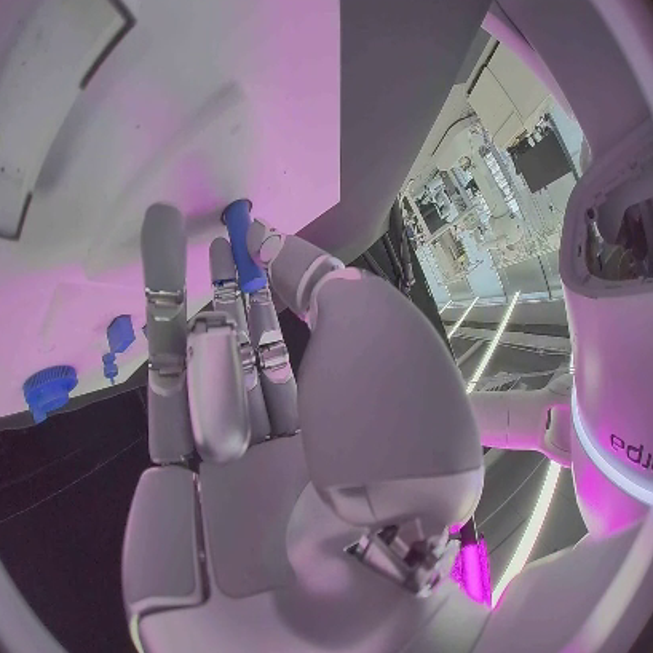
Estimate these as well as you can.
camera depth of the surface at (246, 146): 8.9 centimetres.
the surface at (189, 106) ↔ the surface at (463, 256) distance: 405.0 centimetres.
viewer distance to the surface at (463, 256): 319.7 centimetres.
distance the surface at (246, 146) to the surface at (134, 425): 99.3 centimetres.
